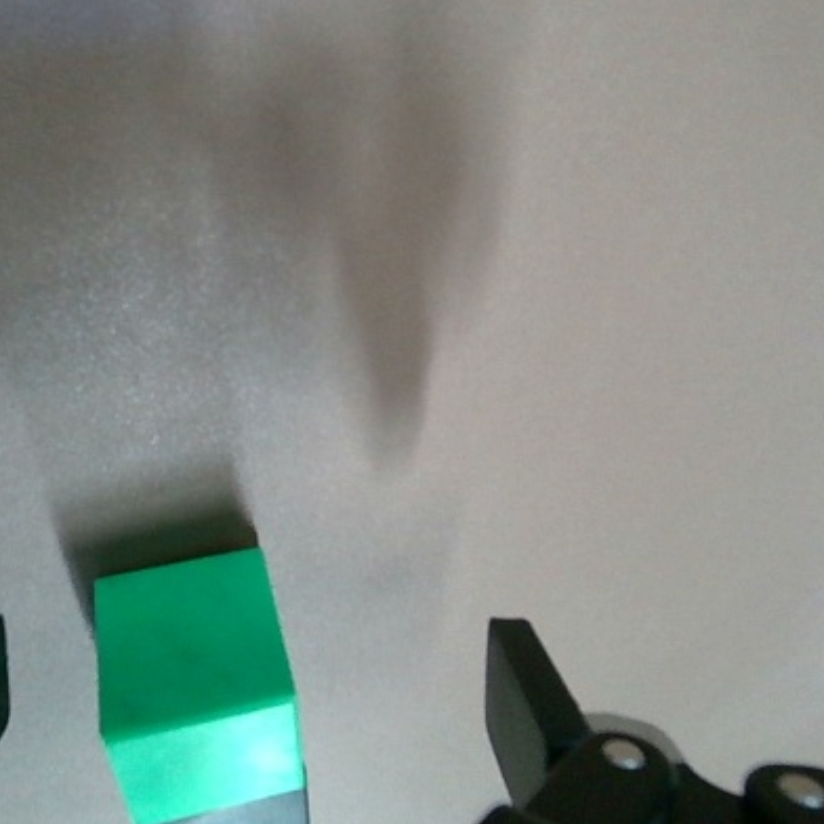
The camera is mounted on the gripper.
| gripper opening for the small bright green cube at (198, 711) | 3.3 cm. |
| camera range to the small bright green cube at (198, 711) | 13.5 cm. |
